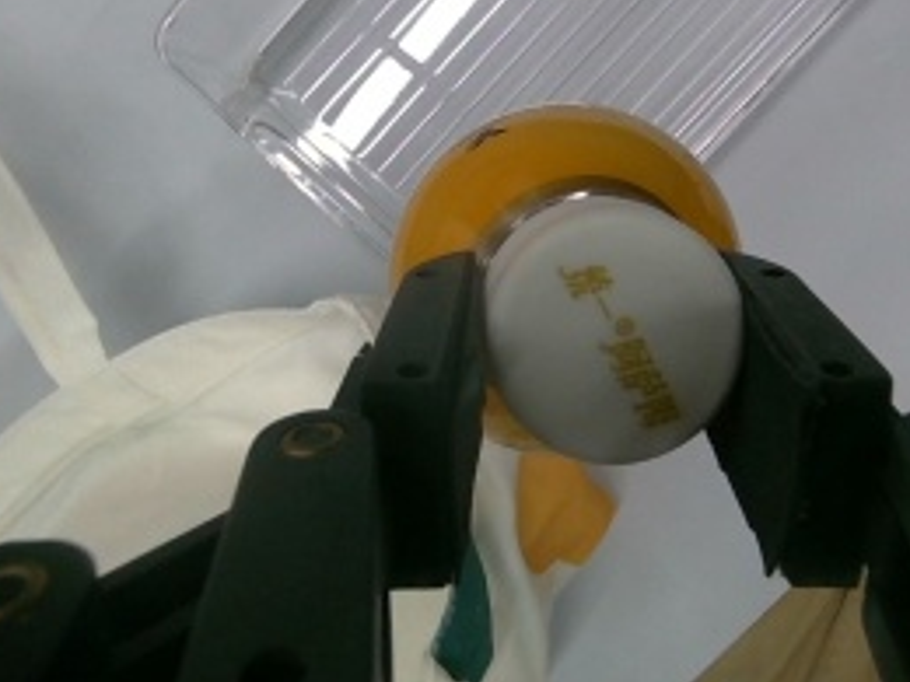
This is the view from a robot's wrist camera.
teleop here, will the white cap at (610,292) fit between the pads at 5 cm open? Answer: Yes
